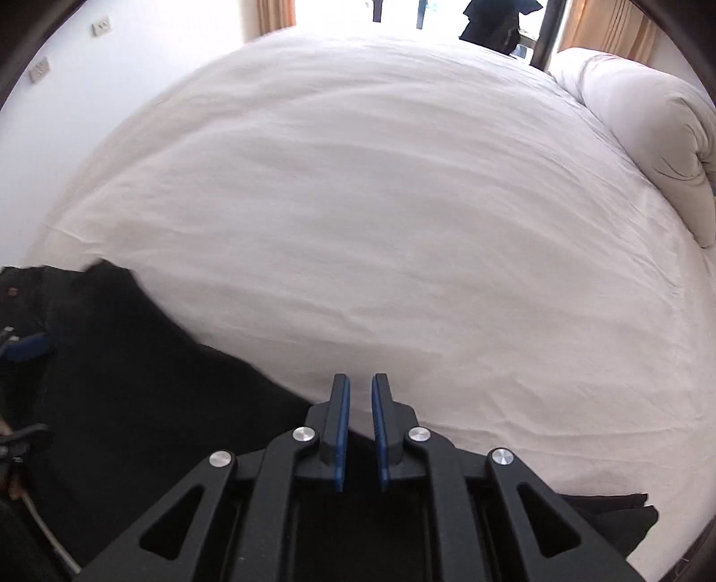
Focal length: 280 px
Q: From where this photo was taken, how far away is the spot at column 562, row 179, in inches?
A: 9.2 inches.
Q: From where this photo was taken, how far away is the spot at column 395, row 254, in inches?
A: 7.2 inches.
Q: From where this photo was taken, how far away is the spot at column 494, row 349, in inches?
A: 6.3 inches.
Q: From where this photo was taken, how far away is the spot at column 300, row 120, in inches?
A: 9.9 inches.
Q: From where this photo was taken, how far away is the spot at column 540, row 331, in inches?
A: 6.4 inches.
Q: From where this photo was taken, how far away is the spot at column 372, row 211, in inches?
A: 7.8 inches.
